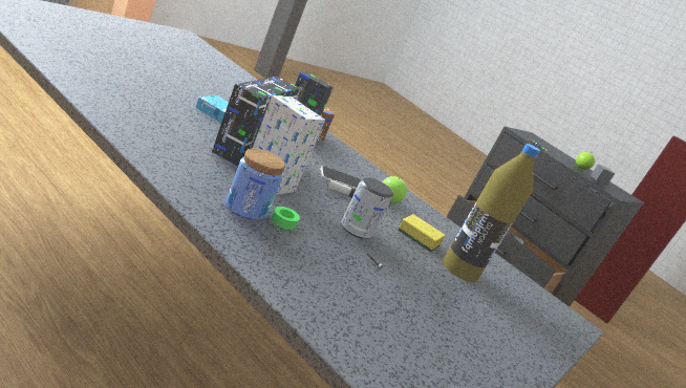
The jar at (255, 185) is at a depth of 1003 mm.
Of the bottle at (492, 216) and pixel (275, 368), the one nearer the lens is the bottle at (492, 216).
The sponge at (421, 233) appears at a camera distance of 1240 mm.
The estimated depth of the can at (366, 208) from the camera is 1125 mm.
